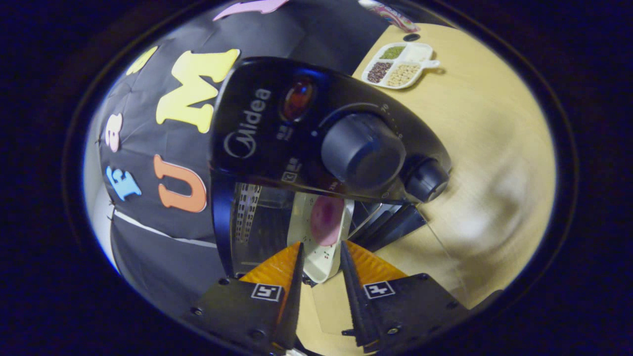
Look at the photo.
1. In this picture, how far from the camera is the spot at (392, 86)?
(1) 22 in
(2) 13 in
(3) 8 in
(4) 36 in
(3) 8 in
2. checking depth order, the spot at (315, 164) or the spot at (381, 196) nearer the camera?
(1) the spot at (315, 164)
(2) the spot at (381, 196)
(1) the spot at (315, 164)
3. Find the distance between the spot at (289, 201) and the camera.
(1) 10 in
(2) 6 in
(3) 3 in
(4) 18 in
(4) 18 in
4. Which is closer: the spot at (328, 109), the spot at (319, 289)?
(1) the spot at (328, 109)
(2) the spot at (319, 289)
(1) the spot at (328, 109)
